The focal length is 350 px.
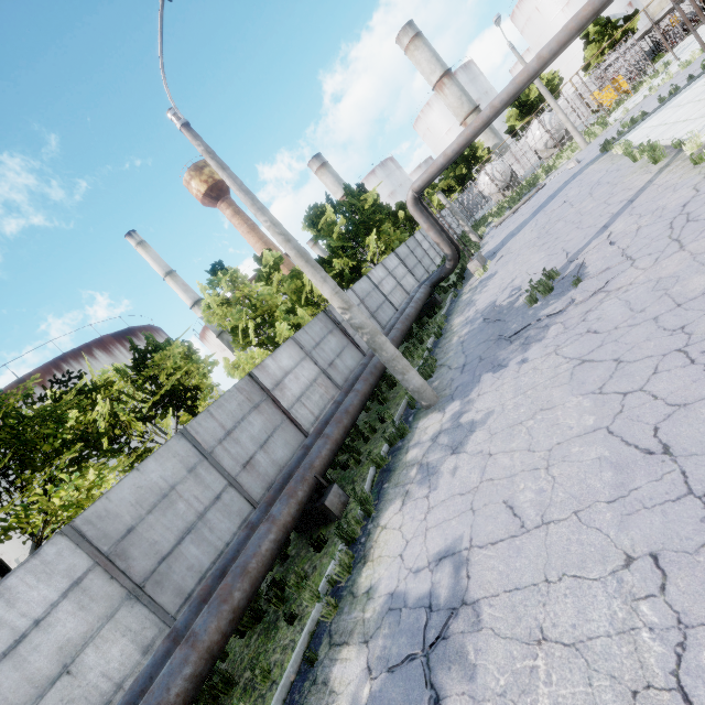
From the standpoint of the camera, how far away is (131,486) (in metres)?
7.78

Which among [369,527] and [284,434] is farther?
[284,434]

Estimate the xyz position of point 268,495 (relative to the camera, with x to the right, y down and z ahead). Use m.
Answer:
(-1.89, 3.20, 7.91)

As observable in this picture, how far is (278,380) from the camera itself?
12.3m

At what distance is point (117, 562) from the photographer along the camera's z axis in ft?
23.0

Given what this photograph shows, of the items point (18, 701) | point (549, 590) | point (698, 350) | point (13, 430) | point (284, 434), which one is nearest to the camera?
point (549, 590)

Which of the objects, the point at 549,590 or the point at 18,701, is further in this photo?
the point at 18,701

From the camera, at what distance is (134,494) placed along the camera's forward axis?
25.4 ft

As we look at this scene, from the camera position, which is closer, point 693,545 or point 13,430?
point 693,545

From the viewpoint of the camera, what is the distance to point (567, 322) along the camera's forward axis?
280 inches

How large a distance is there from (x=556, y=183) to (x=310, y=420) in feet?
70.0

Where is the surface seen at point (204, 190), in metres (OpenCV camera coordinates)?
(-28.84, -31.63, 68.62)

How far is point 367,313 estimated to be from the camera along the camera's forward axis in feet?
60.4

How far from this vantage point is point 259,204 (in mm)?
8008

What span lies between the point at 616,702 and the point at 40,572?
855cm

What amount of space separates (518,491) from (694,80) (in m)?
23.4

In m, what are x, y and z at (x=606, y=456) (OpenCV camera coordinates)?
(2.90, 1.19, 4.03)

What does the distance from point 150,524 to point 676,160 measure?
16519 millimetres

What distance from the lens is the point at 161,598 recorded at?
7.21 metres

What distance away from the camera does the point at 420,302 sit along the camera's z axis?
1623cm

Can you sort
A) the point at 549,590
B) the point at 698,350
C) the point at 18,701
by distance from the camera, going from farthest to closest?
the point at 18,701, the point at 698,350, the point at 549,590

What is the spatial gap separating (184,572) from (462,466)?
6.48 meters

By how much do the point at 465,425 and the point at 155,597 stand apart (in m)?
7.14
